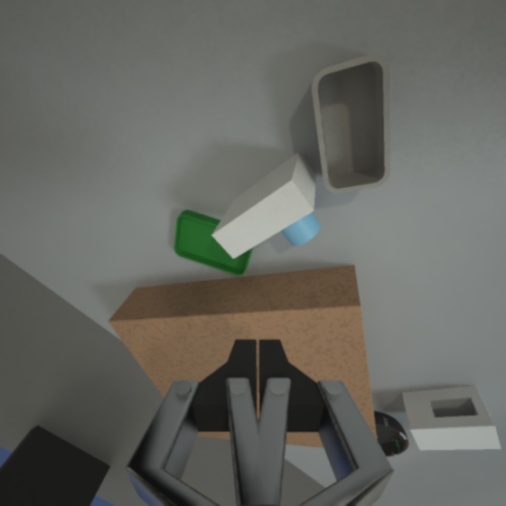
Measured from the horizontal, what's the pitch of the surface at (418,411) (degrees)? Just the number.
90

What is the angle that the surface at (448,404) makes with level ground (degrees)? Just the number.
1

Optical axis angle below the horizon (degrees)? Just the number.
54

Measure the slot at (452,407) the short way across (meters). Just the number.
0.019

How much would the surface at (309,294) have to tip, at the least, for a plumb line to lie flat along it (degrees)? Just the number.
0

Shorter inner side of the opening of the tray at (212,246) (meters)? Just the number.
0.046

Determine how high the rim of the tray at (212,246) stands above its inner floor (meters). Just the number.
0.009

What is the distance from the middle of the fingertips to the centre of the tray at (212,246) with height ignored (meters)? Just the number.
0.093

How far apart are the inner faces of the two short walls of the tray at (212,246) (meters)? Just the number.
0.070

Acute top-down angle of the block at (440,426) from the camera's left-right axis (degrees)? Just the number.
29

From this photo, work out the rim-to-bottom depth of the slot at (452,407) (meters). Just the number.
0.034

